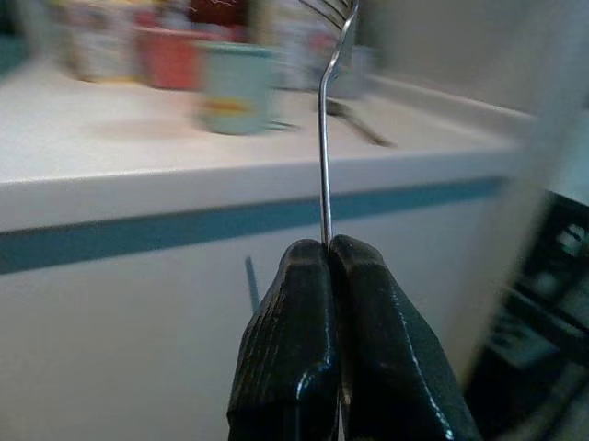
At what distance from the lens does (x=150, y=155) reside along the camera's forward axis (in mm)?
313

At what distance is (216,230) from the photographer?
13.40 inches

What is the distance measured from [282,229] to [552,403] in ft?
2.668

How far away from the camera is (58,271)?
29.3cm

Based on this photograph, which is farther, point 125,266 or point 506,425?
point 506,425

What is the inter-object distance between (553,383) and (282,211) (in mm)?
787

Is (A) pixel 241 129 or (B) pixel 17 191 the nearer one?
(B) pixel 17 191

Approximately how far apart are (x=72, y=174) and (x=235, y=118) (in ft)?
0.530

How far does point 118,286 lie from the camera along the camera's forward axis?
1.063 ft

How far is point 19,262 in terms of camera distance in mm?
275

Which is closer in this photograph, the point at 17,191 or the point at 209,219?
the point at 17,191

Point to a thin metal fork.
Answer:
(323, 138)

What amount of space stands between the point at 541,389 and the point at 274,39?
0.908 m

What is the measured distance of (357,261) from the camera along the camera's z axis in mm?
76

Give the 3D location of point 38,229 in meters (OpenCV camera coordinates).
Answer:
(-0.181, 0.003, 0.259)

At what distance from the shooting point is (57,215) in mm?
259

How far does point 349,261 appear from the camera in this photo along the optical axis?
77 mm

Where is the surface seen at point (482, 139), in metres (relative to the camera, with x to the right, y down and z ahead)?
(0.231, -0.106, 0.464)
